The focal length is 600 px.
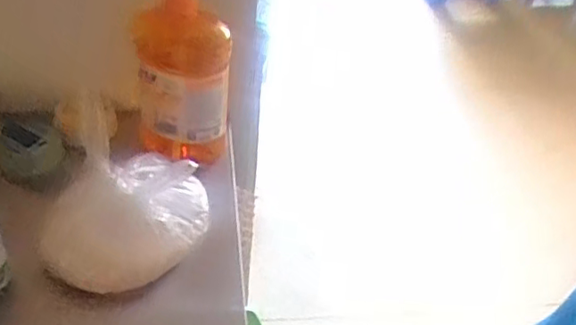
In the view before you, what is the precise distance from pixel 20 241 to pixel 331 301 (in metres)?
0.960

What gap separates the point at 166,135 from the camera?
0.735 metres

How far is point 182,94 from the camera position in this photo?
2.255 ft

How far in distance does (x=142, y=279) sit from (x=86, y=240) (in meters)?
0.073

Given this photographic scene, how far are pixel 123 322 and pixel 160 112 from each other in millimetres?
244

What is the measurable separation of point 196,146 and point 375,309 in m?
0.845

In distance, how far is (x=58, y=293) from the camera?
64.5cm

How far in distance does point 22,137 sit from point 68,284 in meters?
0.193

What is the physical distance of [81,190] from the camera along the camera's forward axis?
0.607 m

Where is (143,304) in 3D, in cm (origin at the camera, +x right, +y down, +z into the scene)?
(-16.3, 16.0, 67.6)

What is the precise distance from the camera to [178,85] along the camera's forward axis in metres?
0.679

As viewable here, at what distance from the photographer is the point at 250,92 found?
94.0 centimetres

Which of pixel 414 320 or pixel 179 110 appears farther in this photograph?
pixel 414 320

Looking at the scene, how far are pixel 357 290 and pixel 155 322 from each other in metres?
0.792

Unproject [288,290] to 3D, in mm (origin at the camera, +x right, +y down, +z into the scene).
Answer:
(1, 325, 1526)

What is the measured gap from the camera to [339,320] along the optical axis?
4.548 ft

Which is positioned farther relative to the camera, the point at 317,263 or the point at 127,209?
the point at 317,263

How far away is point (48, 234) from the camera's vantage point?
2.087 feet

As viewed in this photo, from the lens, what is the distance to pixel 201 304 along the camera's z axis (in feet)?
2.259

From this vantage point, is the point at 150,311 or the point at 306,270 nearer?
the point at 150,311

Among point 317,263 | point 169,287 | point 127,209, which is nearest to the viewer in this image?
point 127,209

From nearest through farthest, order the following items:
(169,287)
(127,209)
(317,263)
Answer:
(127,209), (169,287), (317,263)

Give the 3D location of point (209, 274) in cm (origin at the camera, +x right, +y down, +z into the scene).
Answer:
(-8.8, 12.5, 66.9)
